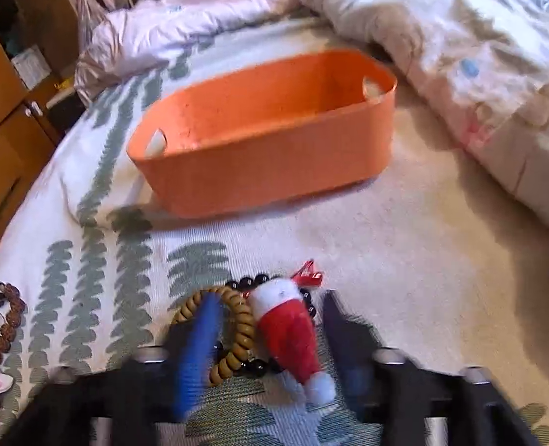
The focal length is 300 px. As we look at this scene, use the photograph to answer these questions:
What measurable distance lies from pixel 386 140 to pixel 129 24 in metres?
0.778

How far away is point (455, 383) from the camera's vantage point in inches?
2.46

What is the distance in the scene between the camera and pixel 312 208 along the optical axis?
8.85 inches

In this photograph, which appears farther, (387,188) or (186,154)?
(387,188)

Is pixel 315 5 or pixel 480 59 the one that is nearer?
pixel 480 59

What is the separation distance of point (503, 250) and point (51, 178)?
0.590m

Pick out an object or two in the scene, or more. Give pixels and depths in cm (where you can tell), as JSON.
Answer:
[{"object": "black bead bracelet", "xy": [255, 368]}, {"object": "little Santa hat clip", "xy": [293, 340], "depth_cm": 13.3}, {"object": "tan coil hair tie", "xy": [239, 335]}]

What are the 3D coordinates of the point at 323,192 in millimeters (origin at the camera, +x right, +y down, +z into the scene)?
(37, -23, 230)

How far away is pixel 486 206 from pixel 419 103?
13.8 centimetres

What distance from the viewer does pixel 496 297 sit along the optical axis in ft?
0.446

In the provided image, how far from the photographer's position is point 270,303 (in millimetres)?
144

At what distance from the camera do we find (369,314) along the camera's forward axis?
15.1 cm

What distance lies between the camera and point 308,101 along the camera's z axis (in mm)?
295

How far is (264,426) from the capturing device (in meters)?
0.122

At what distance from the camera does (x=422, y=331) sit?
137 mm

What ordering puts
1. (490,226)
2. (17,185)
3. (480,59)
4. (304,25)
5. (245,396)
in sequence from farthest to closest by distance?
(17,185), (304,25), (480,59), (490,226), (245,396)

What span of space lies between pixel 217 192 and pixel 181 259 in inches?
2.25

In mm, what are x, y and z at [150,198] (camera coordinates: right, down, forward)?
(-118, -23, 273)
